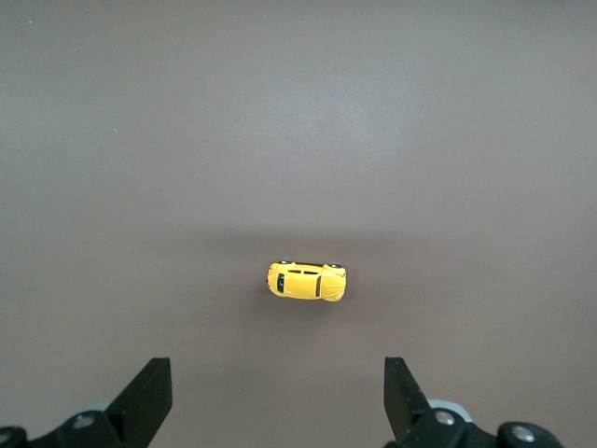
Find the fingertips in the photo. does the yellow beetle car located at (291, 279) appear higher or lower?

higher

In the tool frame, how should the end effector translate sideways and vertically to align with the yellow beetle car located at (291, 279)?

left by 3 millimetres / down by 31 millimetres

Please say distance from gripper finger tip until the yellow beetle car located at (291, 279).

304 millimetres

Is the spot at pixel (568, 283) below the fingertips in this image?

no

